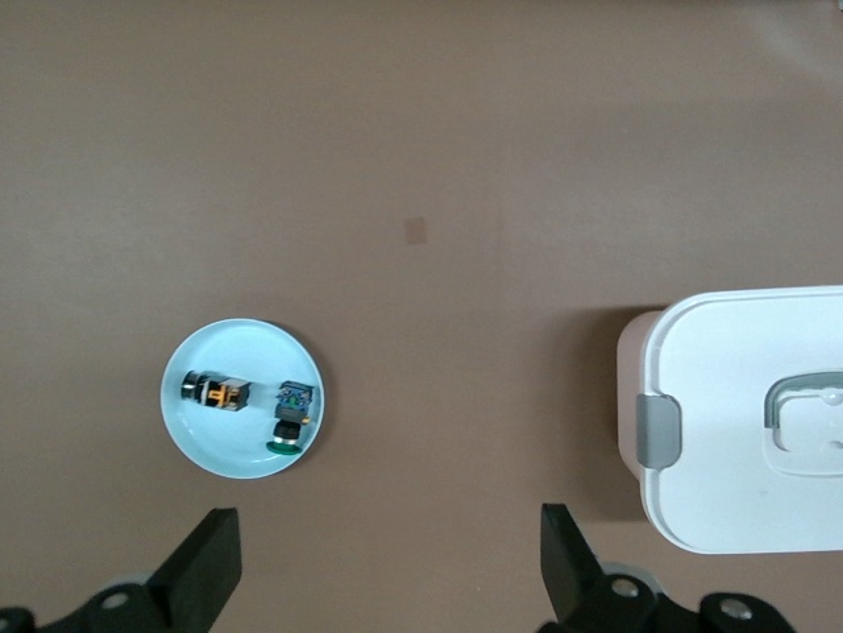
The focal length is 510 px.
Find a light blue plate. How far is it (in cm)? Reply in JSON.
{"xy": [253, 350], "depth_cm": 59.3}
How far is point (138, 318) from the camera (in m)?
0.593
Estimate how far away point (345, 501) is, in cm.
60.8
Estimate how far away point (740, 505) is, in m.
0.453
